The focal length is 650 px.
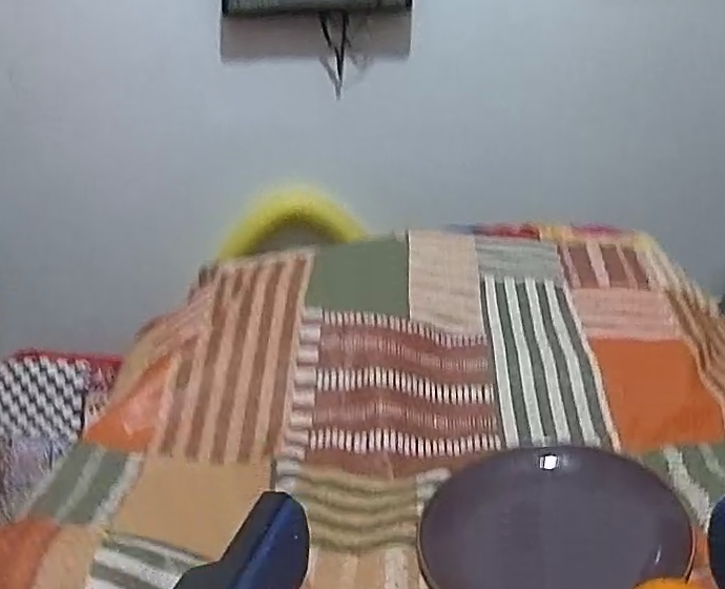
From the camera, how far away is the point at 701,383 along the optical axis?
0.580 m

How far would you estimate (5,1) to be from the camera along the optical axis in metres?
1.218

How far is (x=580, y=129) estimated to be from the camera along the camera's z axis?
4.665 ft

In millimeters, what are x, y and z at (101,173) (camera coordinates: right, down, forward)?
(-611, -277, 1389)

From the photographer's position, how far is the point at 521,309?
70.3 centimetres

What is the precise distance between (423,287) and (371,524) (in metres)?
0.318

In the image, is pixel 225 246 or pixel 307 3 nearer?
pixel 307 3

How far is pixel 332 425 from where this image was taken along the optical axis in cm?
56.9

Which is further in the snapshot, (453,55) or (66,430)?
(453,55)

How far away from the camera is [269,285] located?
68.6cm

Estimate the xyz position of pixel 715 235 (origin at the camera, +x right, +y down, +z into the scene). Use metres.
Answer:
(0.933, -0.172, 1.544)

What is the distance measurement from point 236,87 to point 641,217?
1023mm

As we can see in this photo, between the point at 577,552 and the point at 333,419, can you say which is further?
the point at 333,419

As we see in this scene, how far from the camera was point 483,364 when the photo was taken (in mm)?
636

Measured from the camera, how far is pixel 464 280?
73.8cm

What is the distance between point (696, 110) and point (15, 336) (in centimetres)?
181.9

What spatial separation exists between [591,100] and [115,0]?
1113 mm
